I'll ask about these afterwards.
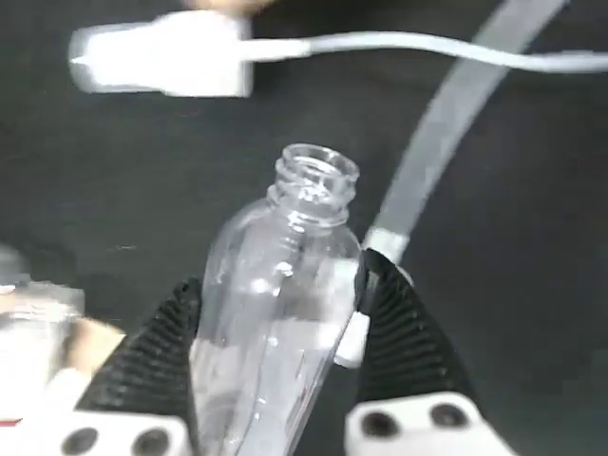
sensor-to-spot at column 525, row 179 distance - 0.155 m
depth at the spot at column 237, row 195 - 0.158 m
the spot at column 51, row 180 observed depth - 0.154 m
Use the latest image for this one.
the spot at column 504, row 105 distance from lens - 0.143 m
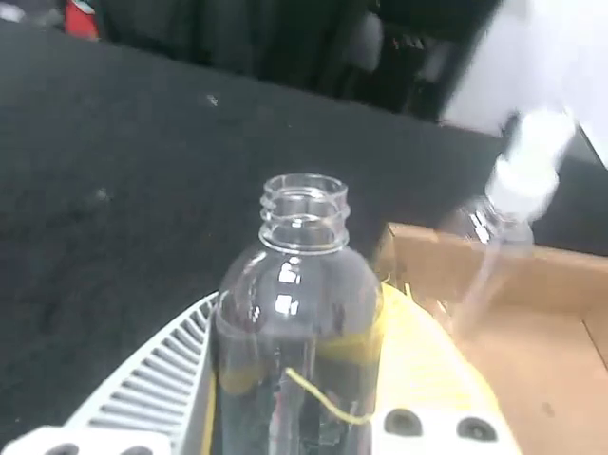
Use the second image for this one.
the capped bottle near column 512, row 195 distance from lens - 0.175 m
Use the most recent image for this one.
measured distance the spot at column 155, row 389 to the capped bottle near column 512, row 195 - 0.153 m
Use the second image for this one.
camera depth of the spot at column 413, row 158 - 0.405 m
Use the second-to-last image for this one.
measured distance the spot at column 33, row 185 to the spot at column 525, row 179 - 0.176 m
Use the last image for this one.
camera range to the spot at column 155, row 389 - 0.087 m
